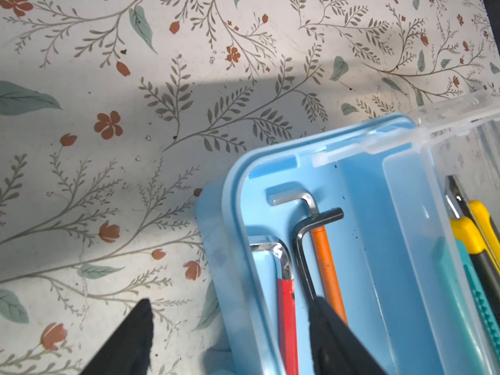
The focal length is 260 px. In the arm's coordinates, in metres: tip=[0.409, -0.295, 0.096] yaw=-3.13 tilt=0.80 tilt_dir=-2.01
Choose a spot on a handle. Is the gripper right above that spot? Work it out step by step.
Handle: at (332, 290)
Where the gripper would land: (176, 278)
Gap right in the image ≈ 0.120 m
Gap up in the image ≈ -0.014 m
Image right, in the arm's axes = (cos(yaw), sin(yaw)) = (cos(-3.13), sin(-3.13)) = (-1.000, -0.012)
Image up, in the arm's axes = (-sin(yaw), cos(yaw)) = (0.012, -1.000)
Move = gap right × image right + gap up × image up = 0.120 × (-1.000, -0.012) + (-0.014) × (0.012, -1.000) = (-0.120, 0.013) m
New position = tip + move = (0.409, -0.295) + (-0.120, 0.013) = (0.289, -0.282) m
Distance to move = √((-0.120)² + 0.013²) = 0.121 m
Lined up (within 0.02 m)? 0.121 ≥ 0.02, so no
